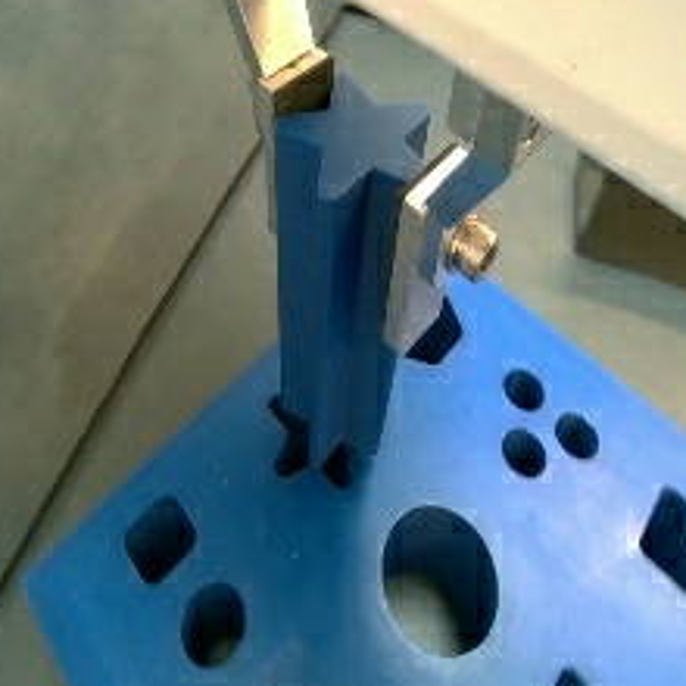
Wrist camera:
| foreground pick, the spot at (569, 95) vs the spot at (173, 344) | the spot at (569, 95) |
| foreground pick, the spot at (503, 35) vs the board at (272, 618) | the spot at (503, 35) |
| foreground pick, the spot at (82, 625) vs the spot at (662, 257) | the spot at (82, 625) |
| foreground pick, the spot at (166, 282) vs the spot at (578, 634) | the spot at (578, 634) |
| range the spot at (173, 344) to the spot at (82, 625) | 14.9 cm |
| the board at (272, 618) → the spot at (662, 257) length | 31.7 cm |
